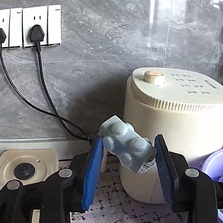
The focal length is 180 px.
[request] Jaw opening for the grey-blue toy brick at pixel (126,147) in cm? Tell me briefly.
[reply] About 2.1 centimeters, judging by the image.
[request] The grey-blue toy brick at pixel (126,147) and the cream cooker at pixel (179,123): which is further from the camera? Answer in a sentence.
[reply] It would be the cream cooker.
